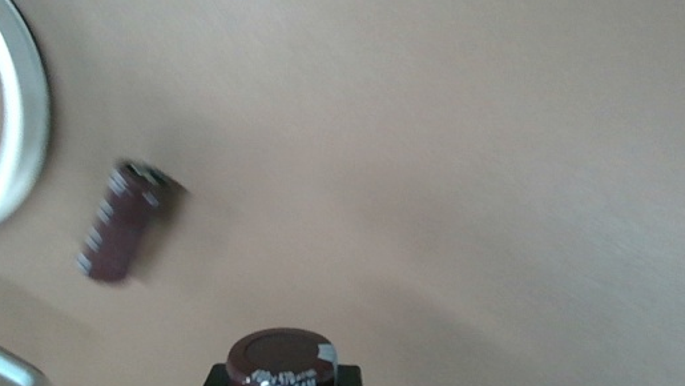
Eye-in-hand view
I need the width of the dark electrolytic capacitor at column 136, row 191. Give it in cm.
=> 2.5
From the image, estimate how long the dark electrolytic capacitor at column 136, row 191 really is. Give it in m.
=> 0.065
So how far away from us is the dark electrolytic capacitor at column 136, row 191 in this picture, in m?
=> 0.256
